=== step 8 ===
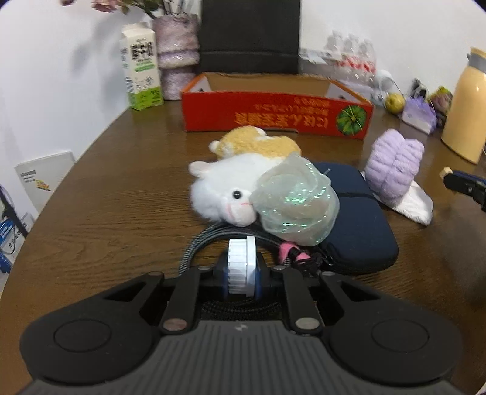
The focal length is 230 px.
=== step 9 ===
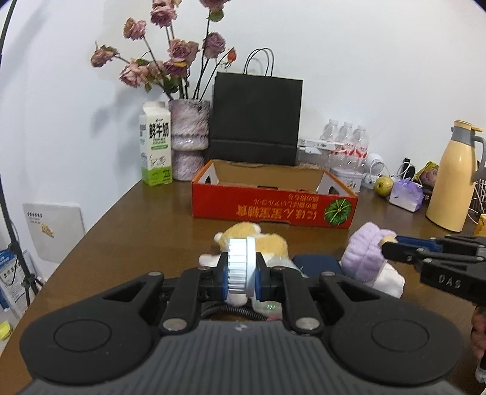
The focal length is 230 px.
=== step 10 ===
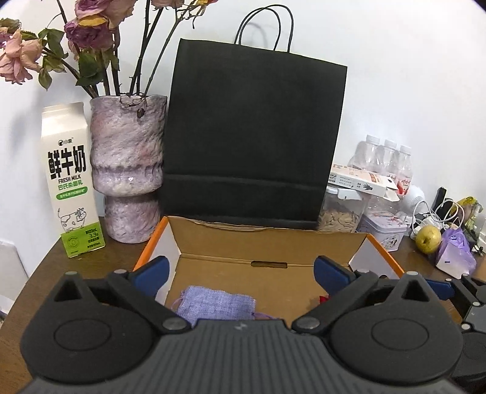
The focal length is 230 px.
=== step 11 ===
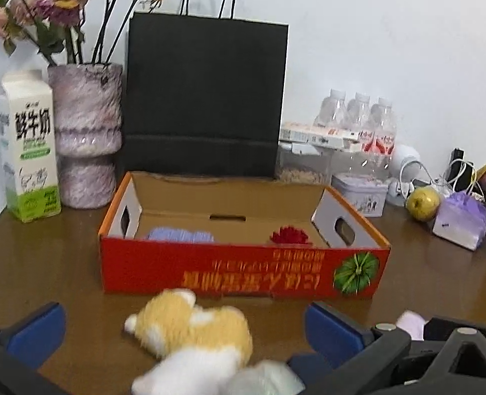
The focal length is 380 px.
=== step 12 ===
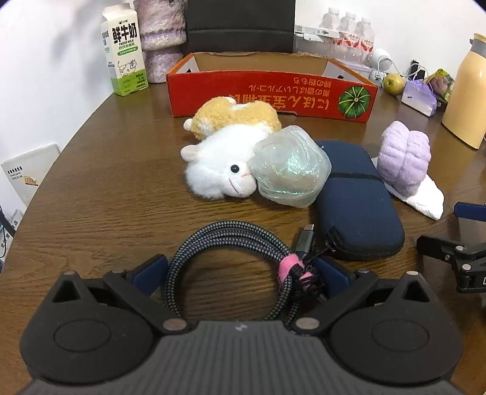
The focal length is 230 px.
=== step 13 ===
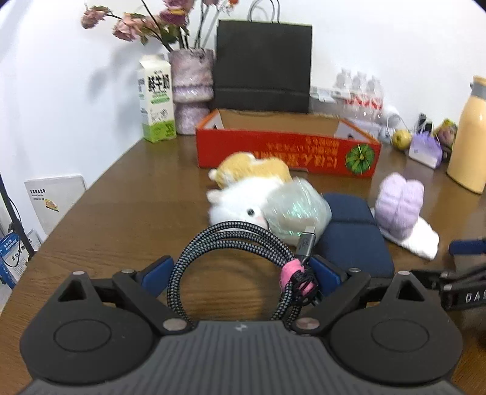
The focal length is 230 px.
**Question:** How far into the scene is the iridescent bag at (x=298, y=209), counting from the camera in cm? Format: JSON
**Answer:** {"result_cm": 18.5}

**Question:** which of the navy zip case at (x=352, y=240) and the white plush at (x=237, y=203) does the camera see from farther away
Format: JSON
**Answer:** {"result": "white plush"}

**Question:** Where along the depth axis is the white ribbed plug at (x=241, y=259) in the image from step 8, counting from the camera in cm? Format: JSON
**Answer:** {"result_cm": 12.1}

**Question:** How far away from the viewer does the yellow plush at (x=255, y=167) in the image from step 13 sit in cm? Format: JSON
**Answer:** {"result_cm": 25.8}

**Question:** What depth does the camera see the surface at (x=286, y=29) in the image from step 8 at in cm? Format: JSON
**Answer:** {"result_cm": 43.9}

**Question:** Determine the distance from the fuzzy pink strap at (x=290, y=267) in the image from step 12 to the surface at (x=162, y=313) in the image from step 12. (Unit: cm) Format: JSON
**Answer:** {"result_cm": 8.6}

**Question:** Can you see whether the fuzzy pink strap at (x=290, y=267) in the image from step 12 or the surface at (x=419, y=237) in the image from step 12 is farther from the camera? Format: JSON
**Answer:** {"result": "surface at (x=419, y=237) in the image from step 12"}

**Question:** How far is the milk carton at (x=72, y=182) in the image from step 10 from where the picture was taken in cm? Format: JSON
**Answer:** {"result_cm": 25.3}

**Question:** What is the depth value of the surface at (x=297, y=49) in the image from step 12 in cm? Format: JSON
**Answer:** {"result_cm": 47.8}

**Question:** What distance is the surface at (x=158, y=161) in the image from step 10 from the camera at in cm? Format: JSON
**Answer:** {"result_cm": 32.0}

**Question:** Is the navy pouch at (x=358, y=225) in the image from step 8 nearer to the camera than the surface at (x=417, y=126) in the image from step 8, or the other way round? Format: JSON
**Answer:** {"result": "navy pouch at (x=358, y=225) in the image from step 8"}

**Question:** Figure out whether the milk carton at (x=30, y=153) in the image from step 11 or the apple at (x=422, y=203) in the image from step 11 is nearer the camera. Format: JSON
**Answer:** {"result": "milk carton"}

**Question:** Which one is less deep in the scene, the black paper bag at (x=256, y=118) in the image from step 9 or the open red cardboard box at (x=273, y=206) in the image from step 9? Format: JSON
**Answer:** {"result": "open red cardboard box"}

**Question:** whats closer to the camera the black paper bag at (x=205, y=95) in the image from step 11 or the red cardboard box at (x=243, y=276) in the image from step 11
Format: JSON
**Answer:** {"result": "red cardboard box"}

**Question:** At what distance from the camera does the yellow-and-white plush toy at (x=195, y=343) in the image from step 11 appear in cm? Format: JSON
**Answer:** {"result_cm": 26.1}

